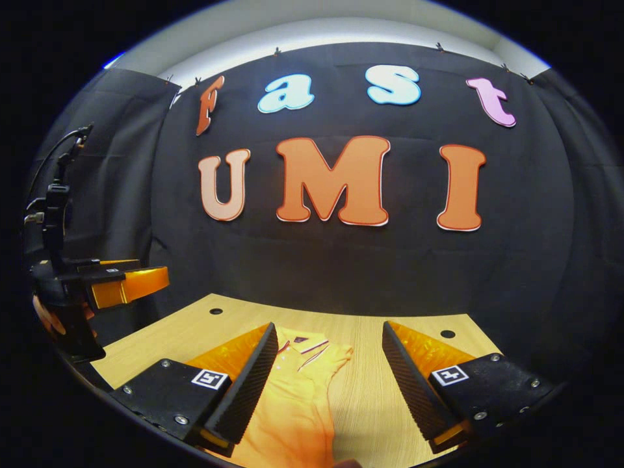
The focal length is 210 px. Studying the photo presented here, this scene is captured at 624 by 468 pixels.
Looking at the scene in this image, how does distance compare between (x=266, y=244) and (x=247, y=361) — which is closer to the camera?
(x=247, y=361)

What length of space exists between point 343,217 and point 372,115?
412 millimetres

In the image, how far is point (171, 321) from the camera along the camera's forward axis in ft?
1.779

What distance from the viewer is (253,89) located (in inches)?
27.03

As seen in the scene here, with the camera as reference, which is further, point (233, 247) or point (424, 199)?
point (233, 247)

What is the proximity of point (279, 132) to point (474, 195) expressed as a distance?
2.308 ft

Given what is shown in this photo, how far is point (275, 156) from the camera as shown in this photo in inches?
26.99

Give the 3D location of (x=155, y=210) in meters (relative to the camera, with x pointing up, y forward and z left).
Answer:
(0.128, 0.782, 0.740)

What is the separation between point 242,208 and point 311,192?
0.271 meters

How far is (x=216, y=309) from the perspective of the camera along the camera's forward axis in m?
0.676

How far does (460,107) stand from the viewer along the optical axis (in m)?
0.474

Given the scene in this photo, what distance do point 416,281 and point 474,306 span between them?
0.902 ft

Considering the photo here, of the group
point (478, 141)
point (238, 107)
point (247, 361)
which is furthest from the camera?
point (238, 107)

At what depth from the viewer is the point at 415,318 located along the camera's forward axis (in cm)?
58.2

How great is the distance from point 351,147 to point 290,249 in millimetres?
430

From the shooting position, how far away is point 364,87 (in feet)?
1.869

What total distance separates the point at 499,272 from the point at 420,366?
2.355 ft

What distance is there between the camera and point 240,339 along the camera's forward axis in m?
0.115

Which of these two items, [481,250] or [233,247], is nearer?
[481,250]

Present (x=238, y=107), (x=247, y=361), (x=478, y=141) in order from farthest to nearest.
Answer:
1. (x=238, y=107)
2. (x=478, y=141)
3. (x=247, y=361)

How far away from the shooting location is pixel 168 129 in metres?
0.724

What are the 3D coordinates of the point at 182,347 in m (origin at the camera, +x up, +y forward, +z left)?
(-0.345, 0.410, 0.362)

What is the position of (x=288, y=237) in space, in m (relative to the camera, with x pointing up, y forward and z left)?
(-0.014, 0.703, 0.080)
